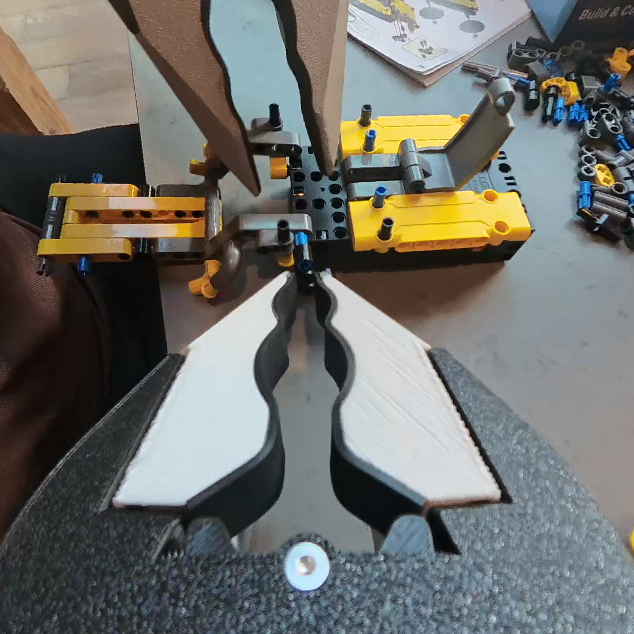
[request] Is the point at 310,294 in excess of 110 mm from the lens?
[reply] Yes
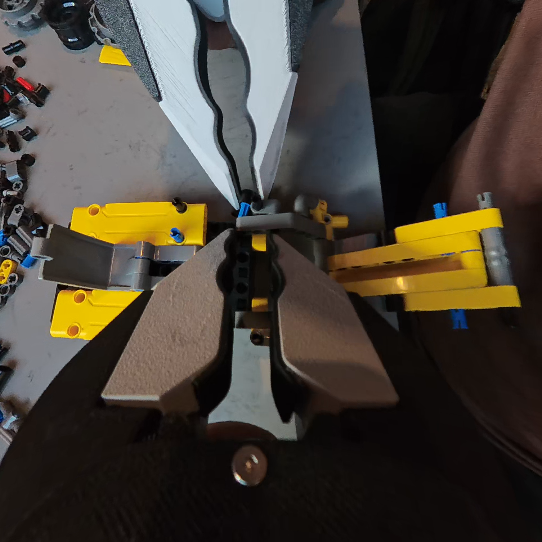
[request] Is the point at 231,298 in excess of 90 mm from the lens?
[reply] Yes
